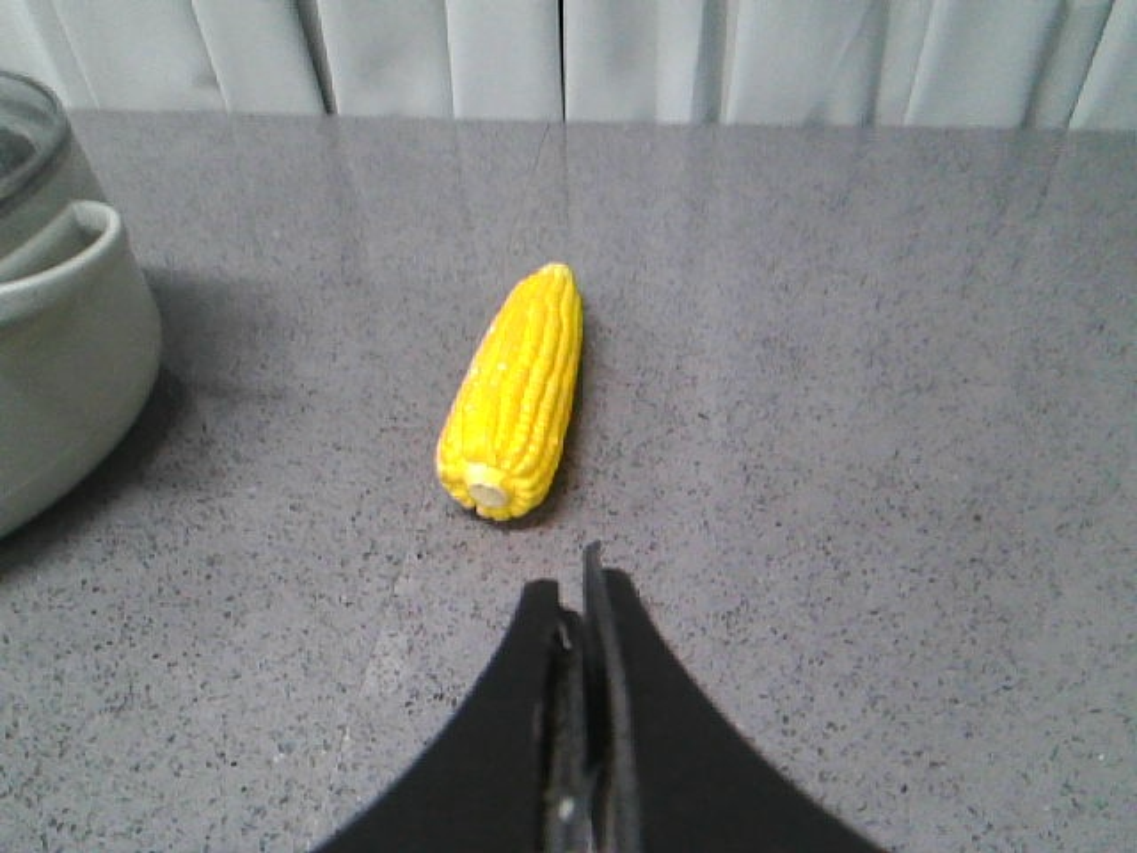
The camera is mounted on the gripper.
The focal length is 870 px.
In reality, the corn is 5.0 centimetres wide.
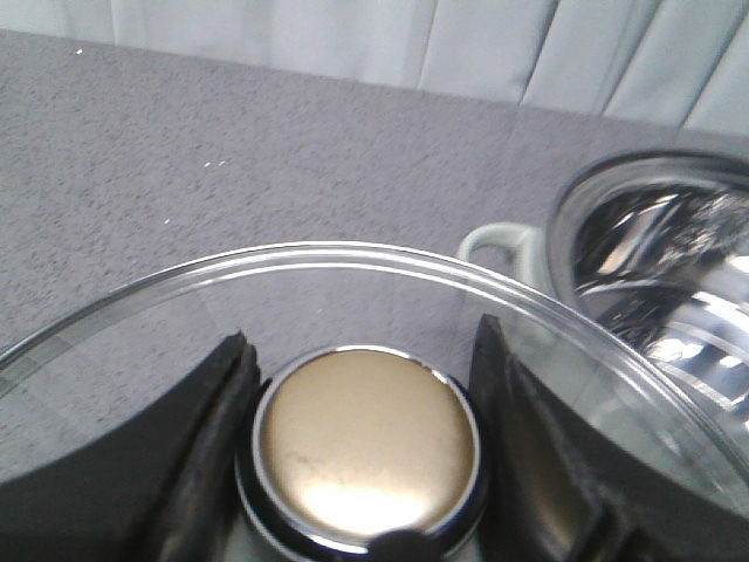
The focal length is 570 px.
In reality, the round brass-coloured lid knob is 3.7 centimetres wide.
